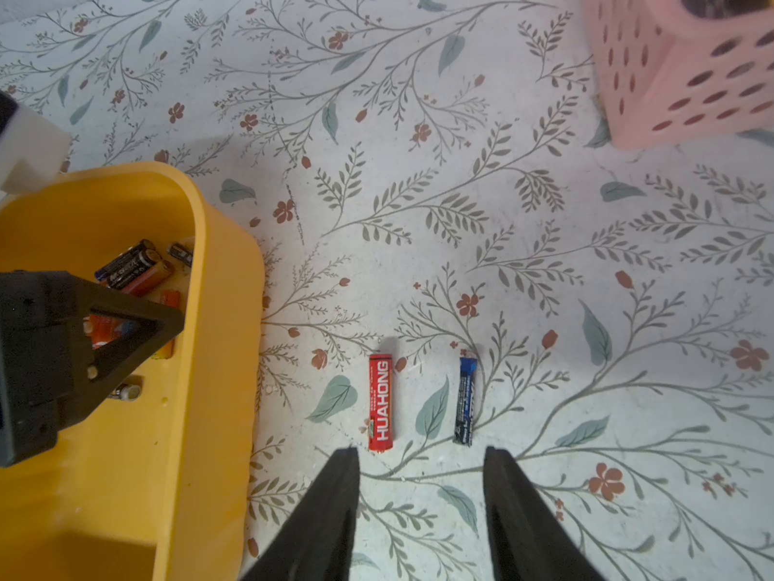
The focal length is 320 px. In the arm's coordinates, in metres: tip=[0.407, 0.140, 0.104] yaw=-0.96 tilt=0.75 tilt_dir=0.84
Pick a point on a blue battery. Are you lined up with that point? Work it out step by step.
Blue battery: pixel (464, 400)
Where the gripper would land if lowered vertically: (453, 429)
Gap right in the image ≈ 0.006 m
Gap up in the image ≈ 0.014 m
Image right, in the arm's axes = (cos(yaw), sin(yaw)) = (cos(-0.96), sin(-0.96)) = (0.574, -0.819)
Image up, in the arm's axes = (-sin(yaw), cos(yaw)) = (0.819, 0.574)
Move = gap right * image right + gap up * image up = 0.006 * (0.574, -0.819) + 0.014 * (0.819, 0.574) = (0.015, 0.003) m
New position = tip + move = (0.407, 0.140) + (0.015, 0.003) = (0.422, 0.143) m
Length of the move = sqrt(0.015^2 + 0.003^2) = 0.015 m
Lined up (within 0.02 m)? 0.015 < 0.02, so yes
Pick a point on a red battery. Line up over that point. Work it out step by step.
Red battery: pixel (381, 402)
Where the gripper would land if lowered vertically: (453, 429)
Gap right in the image ≈ -0.039 m
Gap up in the image ≈ 0.013 m
Image right, in the arm's axes = (cos(yaw), sin(yaw)) = (cos(-0.96), sin(-0.96)) = (0.574, -0.819)
Image up, in the arm's axes = (-sin(yaw), cos(yaw)) = (0.819, 0.574)
Move = gap right * image right + gap up * image up = -0.039 * (0.574, -0.819) + 0.013 * (0.819, 0.574) = (-0.012, 0.039) m
New position = tip + move = (0.407, 0.140) + (-0.012, 0.039) = (0.395, 0.179) m
Length of the move = sqrt((-0.012)^2 + 0.039^2) = 0.041 m
Lined up already (within 0.02 m)? 0.041 >= 0.02, so no
